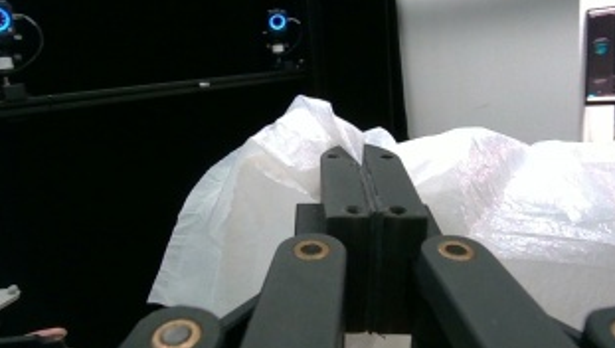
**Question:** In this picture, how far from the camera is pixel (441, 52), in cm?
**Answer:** 181.3

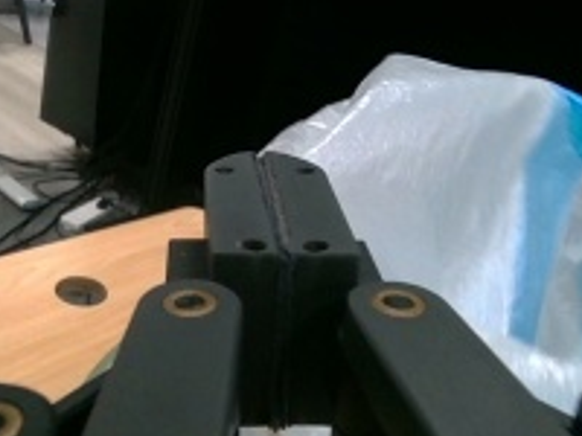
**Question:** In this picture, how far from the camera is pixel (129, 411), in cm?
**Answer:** 5.8

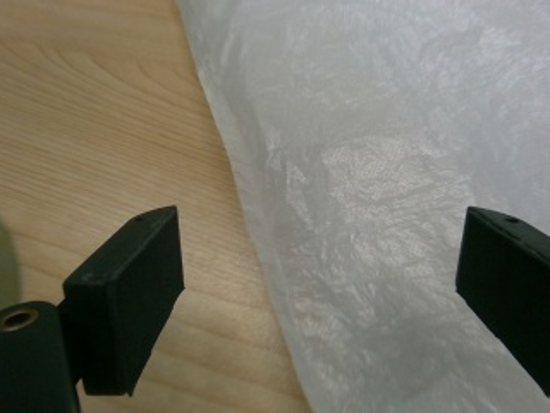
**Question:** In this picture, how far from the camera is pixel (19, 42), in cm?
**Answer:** 21.1

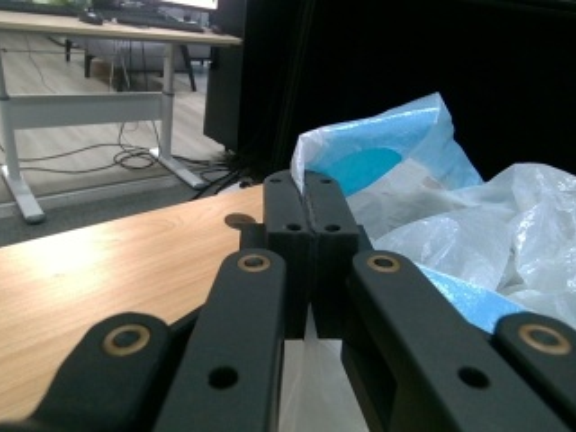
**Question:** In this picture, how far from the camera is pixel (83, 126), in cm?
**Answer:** 241.1

